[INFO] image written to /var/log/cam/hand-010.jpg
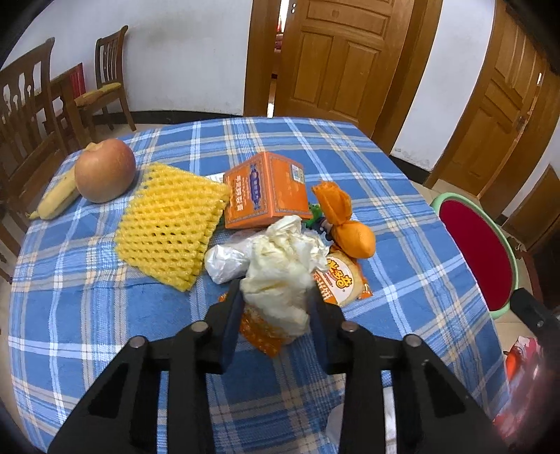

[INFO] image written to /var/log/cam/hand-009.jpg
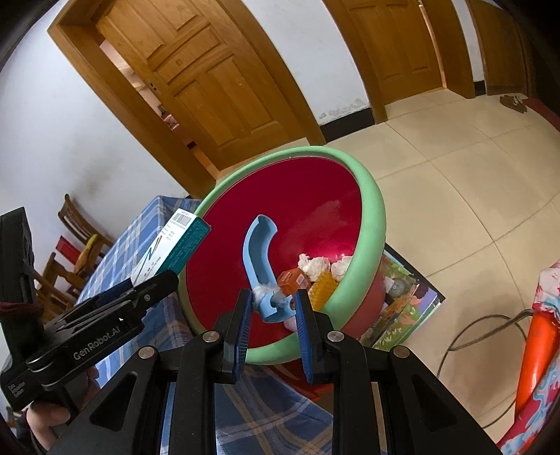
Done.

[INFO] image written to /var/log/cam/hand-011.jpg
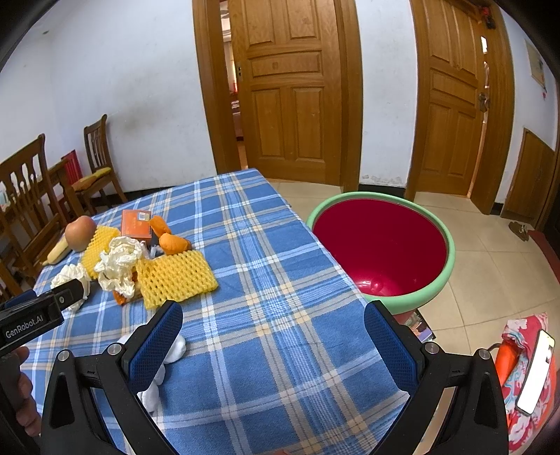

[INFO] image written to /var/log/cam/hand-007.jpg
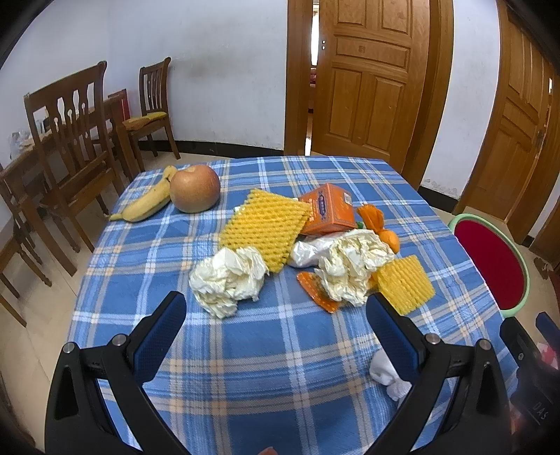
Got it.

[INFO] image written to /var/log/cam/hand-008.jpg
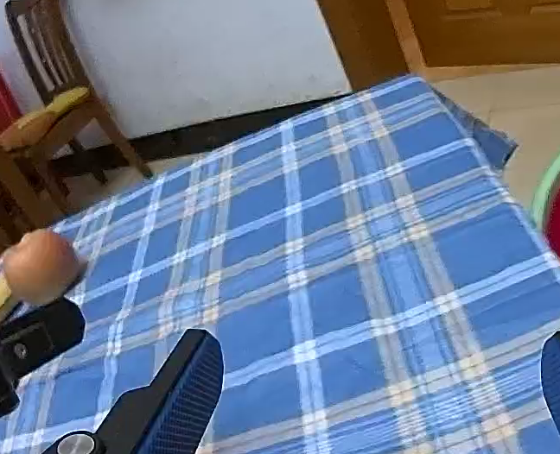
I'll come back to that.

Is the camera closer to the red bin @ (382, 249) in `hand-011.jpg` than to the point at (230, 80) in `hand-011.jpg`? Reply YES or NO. YES
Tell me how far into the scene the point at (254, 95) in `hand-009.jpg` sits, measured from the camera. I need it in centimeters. 116.4cm
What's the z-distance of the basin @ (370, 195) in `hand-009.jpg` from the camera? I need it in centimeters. 14.4cm
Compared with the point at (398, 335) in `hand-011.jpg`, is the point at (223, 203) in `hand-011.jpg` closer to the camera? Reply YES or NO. NO
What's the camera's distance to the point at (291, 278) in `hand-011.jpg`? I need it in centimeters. 23.2cm
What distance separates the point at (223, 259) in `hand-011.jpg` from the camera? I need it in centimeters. 26.1cm
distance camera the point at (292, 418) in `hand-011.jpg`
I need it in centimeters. 12.0cm
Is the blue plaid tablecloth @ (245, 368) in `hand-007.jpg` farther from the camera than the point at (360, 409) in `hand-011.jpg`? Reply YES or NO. YES
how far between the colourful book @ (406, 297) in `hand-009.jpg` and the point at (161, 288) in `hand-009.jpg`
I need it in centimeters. 36.8cm
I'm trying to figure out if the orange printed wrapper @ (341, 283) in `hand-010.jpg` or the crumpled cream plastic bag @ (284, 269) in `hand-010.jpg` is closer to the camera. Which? The crumpled cream plastic bag
